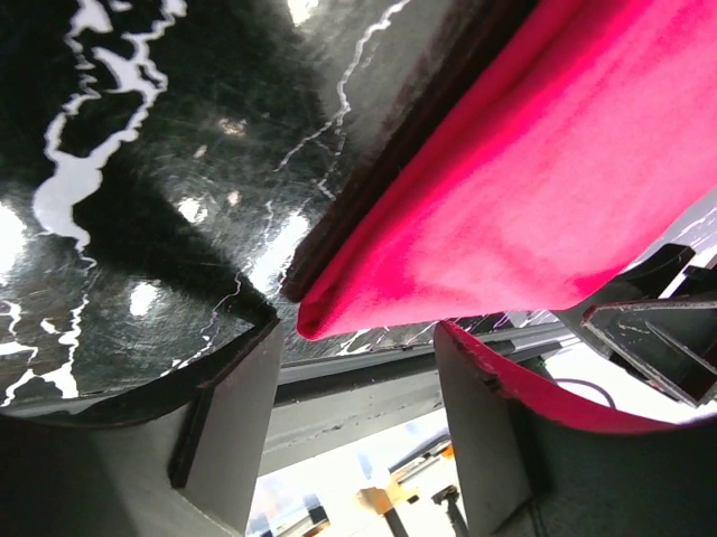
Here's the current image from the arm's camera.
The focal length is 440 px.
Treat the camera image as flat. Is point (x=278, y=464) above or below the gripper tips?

Below.

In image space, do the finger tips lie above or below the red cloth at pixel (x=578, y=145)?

Below.

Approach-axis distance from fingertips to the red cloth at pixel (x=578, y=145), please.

Approx. 3.5 centimetres.

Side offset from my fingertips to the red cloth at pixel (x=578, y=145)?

Right: 6.9 centimetres.

